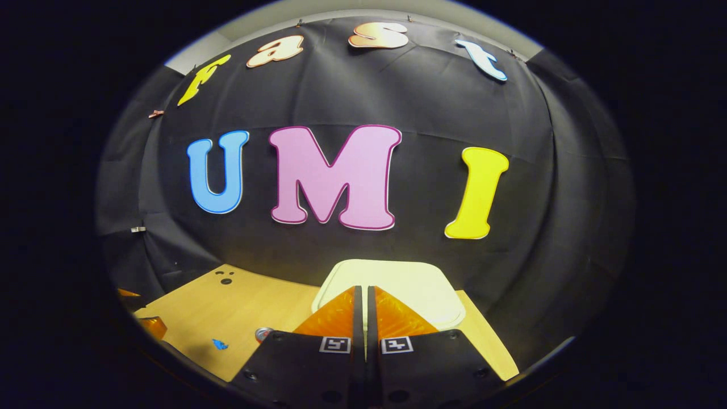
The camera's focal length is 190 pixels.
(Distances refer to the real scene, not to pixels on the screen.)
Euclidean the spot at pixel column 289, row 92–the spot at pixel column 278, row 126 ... 12 centimeters
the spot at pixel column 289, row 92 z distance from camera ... 38 centimeters
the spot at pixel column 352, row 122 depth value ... 40 centimeters
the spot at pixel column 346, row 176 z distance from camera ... 44 centimeters
